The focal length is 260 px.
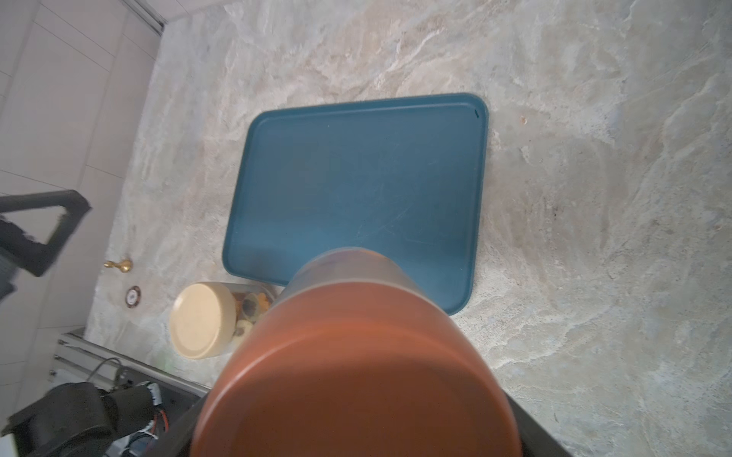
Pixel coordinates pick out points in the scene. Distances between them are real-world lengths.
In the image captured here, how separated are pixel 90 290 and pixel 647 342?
959 mm

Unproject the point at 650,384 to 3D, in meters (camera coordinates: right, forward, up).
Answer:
(0.280, 0.242, -0.125)

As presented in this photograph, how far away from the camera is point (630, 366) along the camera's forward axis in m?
0.249

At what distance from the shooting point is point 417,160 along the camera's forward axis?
35.0 cm

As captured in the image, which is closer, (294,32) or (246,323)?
(246,323)

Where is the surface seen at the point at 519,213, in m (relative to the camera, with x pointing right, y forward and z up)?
(0.194, 0.302, 0.031)

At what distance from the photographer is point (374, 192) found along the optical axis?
363 millimetres

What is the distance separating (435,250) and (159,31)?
0.855 m

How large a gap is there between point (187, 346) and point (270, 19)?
21.96 inches

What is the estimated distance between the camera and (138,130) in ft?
1.965

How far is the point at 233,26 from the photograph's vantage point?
0.536m

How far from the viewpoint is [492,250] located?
305 mm

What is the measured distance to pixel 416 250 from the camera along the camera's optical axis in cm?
33.1

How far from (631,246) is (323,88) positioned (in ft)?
1.465

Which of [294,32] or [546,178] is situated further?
[294,32]

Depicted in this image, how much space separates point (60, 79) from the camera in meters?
0.524

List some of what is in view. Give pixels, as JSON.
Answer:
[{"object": "lid", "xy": [357, 376]}]

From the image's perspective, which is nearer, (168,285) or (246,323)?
(246,323)
